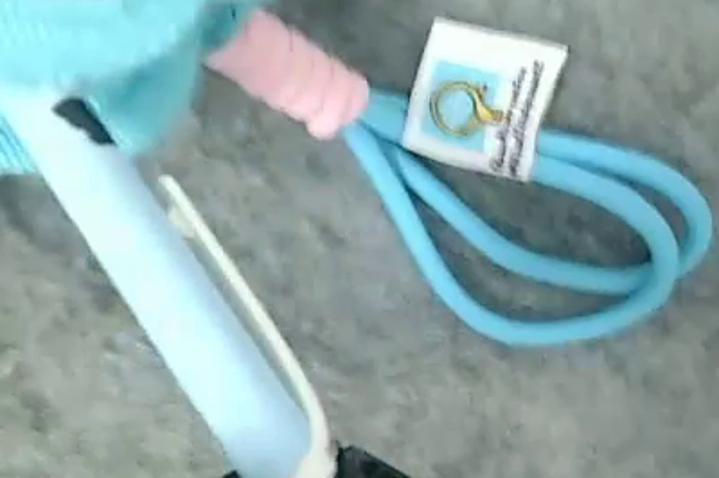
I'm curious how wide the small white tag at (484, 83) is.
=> approximately 3 centimetres
